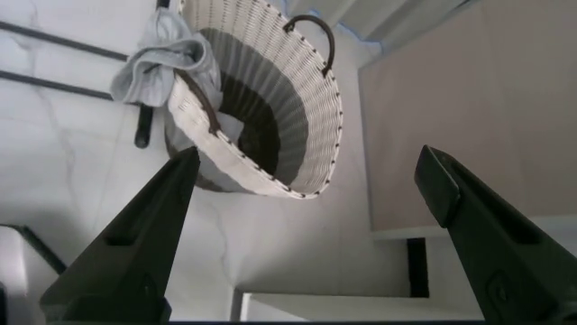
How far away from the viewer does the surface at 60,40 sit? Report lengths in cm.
85 centimeters.
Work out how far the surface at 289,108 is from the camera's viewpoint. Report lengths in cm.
85 centimeters.
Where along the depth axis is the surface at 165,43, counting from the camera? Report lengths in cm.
49 centimeters.
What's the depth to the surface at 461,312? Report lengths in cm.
94 centimeters.
